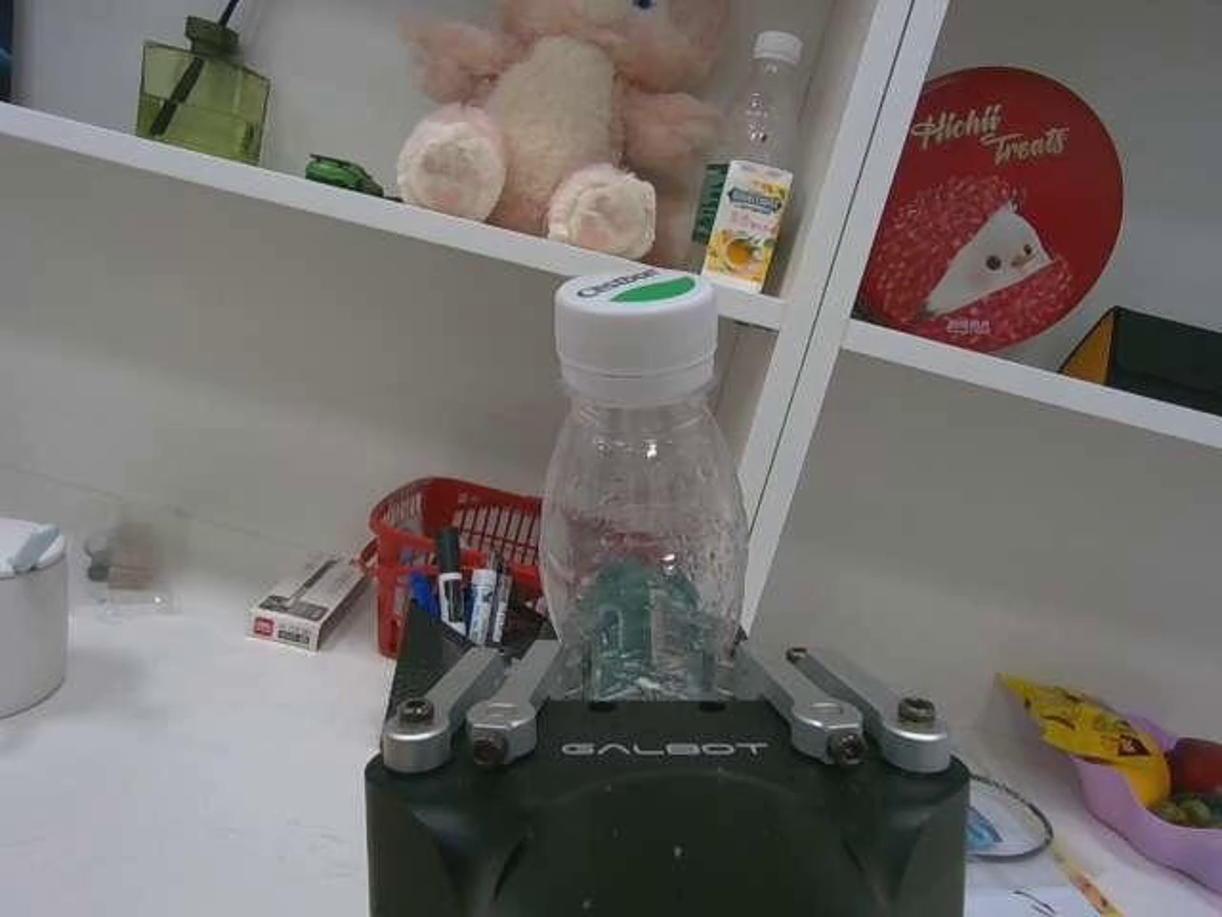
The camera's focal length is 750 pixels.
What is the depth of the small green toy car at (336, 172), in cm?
51.0
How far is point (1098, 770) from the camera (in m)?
0.59
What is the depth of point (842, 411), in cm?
67.3
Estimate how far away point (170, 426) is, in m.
0.72
